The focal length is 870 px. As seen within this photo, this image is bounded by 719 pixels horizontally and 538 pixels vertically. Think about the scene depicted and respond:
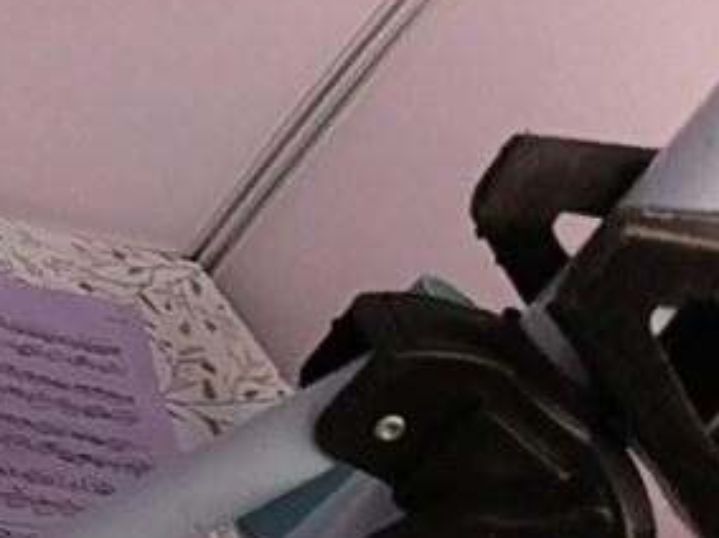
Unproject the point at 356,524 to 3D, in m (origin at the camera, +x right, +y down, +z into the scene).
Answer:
(-0.001, 0.043, 0.142)

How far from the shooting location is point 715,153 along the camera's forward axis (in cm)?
12.1

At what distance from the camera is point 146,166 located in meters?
0.807

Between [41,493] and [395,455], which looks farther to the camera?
[41,493]

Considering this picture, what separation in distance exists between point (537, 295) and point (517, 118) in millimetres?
689

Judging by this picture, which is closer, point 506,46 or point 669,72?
point 669,72

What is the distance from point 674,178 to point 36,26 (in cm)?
60.2

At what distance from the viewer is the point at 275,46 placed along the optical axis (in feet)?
2.657

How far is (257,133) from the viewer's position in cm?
88.1

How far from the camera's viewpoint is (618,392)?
0.393ft

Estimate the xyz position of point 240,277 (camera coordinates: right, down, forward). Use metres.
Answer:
(-0.130, 0.009, 0.941)

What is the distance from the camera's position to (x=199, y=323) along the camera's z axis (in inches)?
31.50

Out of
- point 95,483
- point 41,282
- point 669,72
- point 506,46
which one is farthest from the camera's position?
point 506,46

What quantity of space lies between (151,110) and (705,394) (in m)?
0.686

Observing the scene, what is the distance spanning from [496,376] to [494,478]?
15 millimetres

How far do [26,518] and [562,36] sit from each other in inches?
24.62

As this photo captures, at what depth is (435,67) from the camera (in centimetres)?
85.5

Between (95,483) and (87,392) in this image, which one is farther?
(87,392)

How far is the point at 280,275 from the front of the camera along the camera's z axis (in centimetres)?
91.4

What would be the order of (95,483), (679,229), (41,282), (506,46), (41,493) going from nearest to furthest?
1. (679,229)
2. (41,493)
3. (95,483)
4. (41,282)
5. (506,46)

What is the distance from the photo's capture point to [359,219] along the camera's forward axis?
0.876 meters

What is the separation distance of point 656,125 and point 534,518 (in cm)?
68.2

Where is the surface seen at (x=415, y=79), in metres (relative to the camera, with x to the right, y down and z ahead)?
(0.056, -0.192, 0.865)
